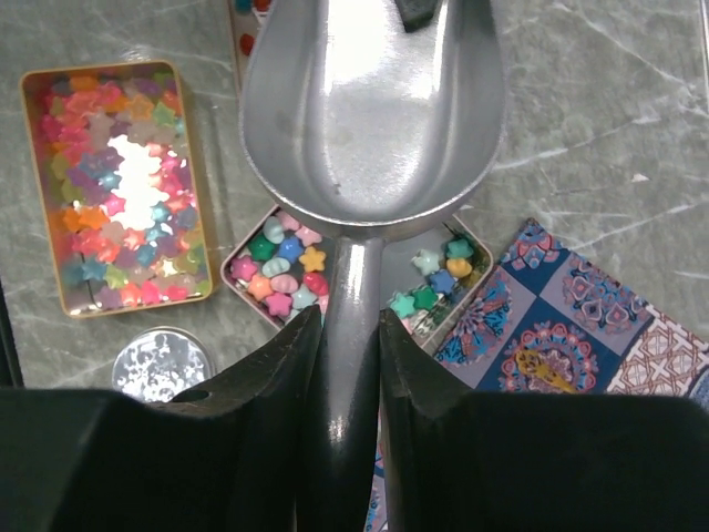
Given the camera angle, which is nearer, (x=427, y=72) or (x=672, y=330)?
(x=427, y=72)

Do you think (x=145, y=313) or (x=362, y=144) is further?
(x=145, y=313)

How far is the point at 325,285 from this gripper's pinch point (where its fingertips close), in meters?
0.243

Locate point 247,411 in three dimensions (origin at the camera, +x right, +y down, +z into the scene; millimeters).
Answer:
(-16, 21, 61)

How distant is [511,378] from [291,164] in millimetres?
365

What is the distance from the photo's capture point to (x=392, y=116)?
0.164m

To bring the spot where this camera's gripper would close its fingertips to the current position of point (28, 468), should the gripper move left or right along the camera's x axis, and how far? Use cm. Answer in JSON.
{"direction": "left", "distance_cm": 1.8}

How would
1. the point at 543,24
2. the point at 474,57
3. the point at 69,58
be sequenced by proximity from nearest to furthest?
the point at 474,57
the point at 69,58
the point at 543,24

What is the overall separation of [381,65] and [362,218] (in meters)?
0.063

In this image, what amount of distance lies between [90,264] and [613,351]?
1.668 ft

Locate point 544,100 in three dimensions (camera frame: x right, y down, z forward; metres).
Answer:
(0.180, -0.162, 0.430)

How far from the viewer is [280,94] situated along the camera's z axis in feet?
0.523

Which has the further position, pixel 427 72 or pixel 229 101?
pixel 229 101

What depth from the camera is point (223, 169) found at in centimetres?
39.2

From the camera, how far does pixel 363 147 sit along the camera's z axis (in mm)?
161

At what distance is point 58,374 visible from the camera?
38.2 centimetres

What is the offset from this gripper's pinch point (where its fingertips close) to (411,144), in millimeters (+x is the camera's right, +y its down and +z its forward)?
(23, -62, 11)

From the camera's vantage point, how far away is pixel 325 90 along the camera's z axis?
16.8 cm

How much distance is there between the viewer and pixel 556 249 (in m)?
0.432

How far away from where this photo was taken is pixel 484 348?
432 mm

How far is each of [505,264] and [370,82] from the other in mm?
296

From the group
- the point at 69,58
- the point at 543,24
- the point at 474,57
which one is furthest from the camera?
the point at 543,24

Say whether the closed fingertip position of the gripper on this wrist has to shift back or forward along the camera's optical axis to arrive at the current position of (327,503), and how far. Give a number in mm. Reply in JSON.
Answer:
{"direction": "back", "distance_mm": 49}

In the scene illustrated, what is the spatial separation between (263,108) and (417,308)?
28.3 cm

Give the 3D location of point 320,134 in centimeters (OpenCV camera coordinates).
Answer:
(-1.6, -4.8, 16.3)

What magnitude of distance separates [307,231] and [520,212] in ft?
0.693

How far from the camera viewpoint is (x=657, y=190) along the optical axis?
1.482ft
